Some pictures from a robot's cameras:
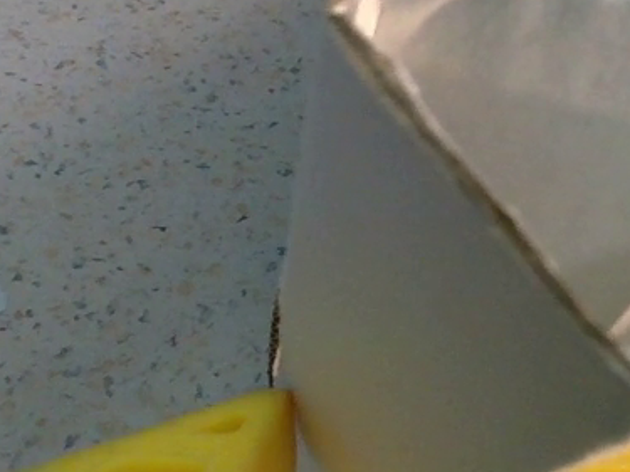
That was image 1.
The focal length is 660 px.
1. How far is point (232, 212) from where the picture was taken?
approx. 18.6 centimeters
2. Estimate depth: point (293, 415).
approx. 8.7 centimeters
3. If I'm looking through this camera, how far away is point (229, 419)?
approx. 8.3 centimeters
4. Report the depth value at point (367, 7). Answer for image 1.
approx. 4.0 centimeters
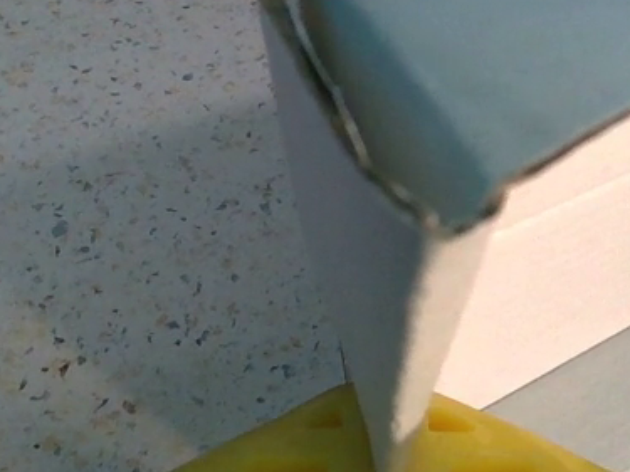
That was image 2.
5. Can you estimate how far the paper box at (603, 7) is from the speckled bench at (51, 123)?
approx. 17.9 centimeters
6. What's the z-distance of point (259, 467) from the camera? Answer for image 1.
approx. 7.2 centimeters
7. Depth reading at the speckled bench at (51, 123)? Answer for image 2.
approx. 20.1 centimeters
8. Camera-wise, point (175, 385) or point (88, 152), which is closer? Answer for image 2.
point (175, 385)
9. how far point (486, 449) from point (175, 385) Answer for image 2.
approx. 10.2 centimeters
